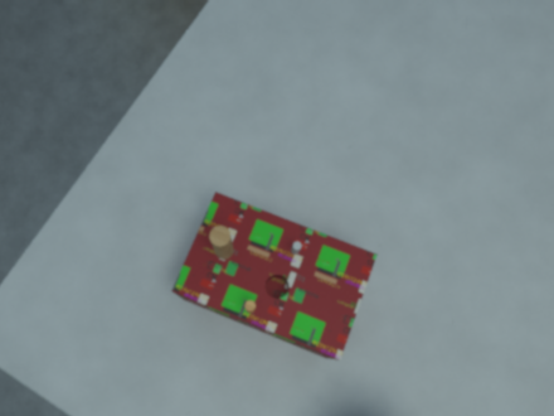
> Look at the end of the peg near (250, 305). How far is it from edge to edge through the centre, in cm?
0.8
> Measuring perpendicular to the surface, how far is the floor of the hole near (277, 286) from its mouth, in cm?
1.6
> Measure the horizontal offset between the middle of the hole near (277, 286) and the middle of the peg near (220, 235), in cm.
5.3
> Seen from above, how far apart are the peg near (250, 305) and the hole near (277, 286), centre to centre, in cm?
2.8
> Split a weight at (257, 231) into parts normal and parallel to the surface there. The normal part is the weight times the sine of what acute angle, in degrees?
90
